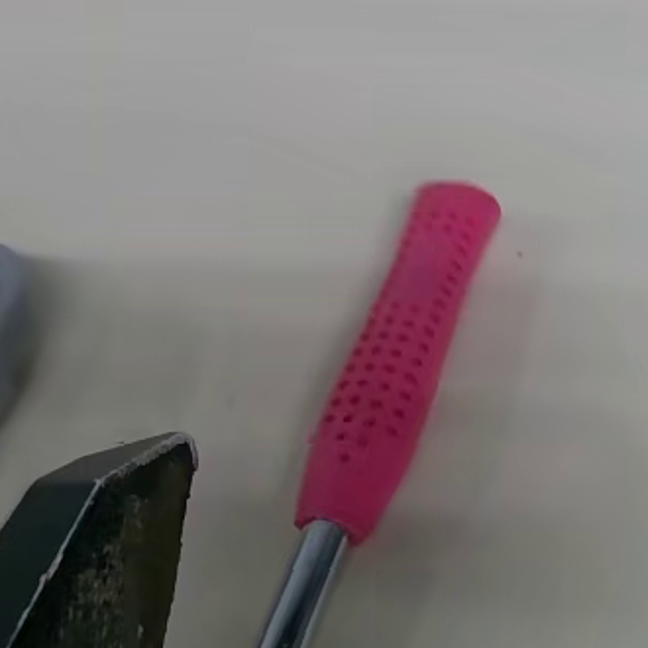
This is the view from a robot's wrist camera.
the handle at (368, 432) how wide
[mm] 20 millimetres
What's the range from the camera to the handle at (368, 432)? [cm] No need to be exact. 16 centimetres
